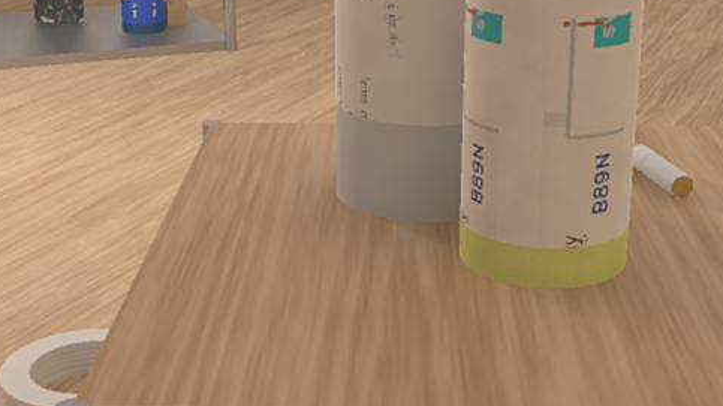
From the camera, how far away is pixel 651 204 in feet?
1.745

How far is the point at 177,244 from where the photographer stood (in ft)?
1.604

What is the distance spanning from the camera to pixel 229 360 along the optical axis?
39.8 cm

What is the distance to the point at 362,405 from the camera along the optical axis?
372mm

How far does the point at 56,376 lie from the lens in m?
0.877

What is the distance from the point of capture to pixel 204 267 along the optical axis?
46.8 centimetres

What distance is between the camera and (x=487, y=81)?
0.438m

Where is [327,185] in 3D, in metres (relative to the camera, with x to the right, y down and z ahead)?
(-0.015, -0.008, 0.555)

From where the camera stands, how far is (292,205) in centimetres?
53.0

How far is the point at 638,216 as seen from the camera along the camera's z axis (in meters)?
0.519
